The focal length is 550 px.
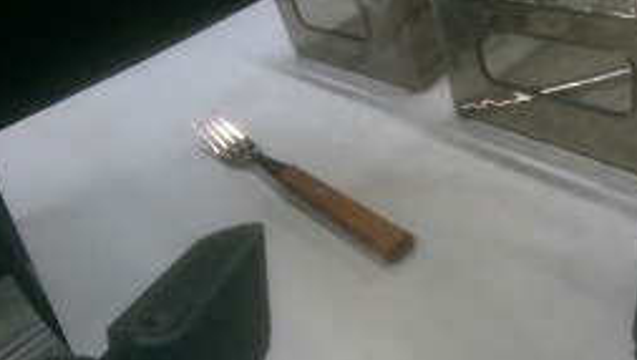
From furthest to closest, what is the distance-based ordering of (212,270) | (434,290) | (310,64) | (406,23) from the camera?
(310,64), (406,23), (434,290), (212,270)

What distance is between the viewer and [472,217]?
251 millimetres

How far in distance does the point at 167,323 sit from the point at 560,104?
0.228 meters

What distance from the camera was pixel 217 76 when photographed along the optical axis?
47.6 cm

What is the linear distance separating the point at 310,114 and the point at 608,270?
22.7cm

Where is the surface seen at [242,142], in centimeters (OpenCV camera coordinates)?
(-4.7, -2.4, 36.9)

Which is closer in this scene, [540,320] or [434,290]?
[540,320]

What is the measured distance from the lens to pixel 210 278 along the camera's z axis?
8.0 centimetres

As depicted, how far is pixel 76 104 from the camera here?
52.2 centimetres

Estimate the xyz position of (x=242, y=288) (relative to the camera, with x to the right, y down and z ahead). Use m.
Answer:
(-0.011, 0.017, 0.087)

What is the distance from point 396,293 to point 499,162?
9.4cm

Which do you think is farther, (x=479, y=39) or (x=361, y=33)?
(x=361, y=33)

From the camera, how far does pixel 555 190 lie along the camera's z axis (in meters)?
0.246

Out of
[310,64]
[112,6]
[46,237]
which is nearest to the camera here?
[46,237]

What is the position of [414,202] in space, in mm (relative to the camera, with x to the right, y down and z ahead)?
(49, 11, 273)

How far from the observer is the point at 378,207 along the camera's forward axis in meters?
0.279

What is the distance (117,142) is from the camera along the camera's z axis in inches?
17.24

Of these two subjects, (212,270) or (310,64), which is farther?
(310,64)

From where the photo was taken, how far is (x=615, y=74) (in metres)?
0.287

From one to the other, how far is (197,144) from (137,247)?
0.319ft

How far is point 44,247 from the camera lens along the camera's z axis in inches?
13.92

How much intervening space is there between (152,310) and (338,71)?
1.166 ft

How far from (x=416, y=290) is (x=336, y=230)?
0.063m
